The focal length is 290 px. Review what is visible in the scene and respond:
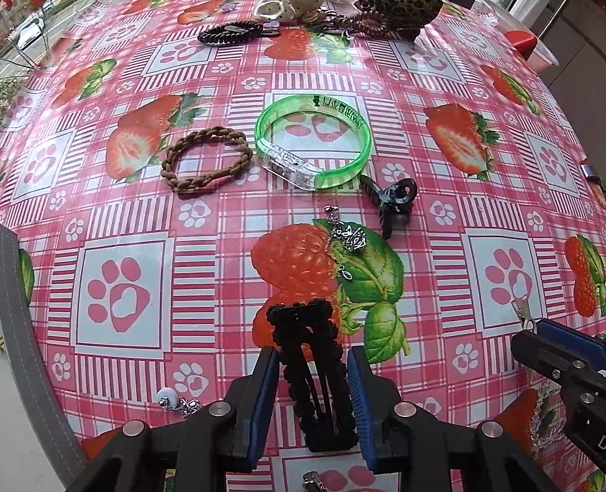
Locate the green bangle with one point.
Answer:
(314, 146)

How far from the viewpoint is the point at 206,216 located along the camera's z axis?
16.8 centimetres

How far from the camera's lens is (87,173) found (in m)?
0.178

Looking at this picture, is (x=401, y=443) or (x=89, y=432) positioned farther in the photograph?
(x=89, y=432)

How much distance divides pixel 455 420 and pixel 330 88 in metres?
0.259

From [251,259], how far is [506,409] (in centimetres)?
19.1

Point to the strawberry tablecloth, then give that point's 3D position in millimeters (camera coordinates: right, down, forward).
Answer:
[122, 296], at (-108, 27, 147)

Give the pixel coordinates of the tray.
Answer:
[13, 315]

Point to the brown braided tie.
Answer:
[205,157]

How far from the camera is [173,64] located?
0.745 ft

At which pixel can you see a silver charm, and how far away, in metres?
[348,235], 0.164 metres

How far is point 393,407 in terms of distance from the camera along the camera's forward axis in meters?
0.067

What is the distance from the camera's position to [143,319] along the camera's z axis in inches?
5.66

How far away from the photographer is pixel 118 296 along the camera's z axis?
0.147 meters

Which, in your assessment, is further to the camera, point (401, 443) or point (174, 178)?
point (174, 178)

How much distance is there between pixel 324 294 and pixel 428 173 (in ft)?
0.384

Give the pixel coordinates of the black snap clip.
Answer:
(310,367)

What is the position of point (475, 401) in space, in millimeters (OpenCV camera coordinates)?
(106, 92, 136)

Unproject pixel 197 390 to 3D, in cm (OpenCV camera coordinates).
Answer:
(-5.7, 7.5, 13.3)

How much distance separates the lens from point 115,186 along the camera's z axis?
0.571 feet

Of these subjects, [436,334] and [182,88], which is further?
[182,88]

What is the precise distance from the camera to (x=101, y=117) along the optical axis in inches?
7.90

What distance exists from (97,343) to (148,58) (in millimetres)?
284
